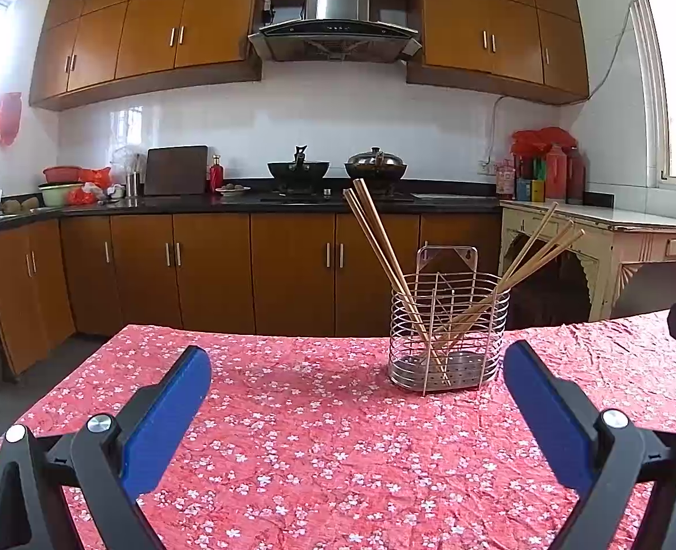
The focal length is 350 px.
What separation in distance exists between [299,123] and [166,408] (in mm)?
2061

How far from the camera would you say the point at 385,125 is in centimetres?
194.0

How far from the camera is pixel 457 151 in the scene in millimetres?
1988

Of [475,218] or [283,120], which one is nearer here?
[475,218]

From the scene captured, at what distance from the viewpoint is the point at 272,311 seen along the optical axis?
161.9 centimetres

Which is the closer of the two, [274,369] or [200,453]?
[200,453]

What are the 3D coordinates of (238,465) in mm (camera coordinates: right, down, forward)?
(-94, 178, 286)

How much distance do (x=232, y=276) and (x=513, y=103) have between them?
1997 millimetres

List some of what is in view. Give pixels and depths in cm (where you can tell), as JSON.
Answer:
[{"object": "wire utensil holder", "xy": [448, 334]}, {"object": "red floral tablecloth", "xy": [314, 457], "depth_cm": 30.5}, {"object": "cream side table", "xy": [640, 239], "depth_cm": 74.8}]

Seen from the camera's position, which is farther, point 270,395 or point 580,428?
point 270,395

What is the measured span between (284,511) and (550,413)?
0.805 ft

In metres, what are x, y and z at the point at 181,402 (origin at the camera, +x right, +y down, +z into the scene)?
(-0.046, 0.038, 0.092)

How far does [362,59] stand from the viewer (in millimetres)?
1777

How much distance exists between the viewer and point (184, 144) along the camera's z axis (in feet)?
6.327

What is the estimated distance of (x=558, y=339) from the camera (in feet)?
1.700

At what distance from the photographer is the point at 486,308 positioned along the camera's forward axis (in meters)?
0.403

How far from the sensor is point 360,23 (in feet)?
4.504

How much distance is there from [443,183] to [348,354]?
1772mm
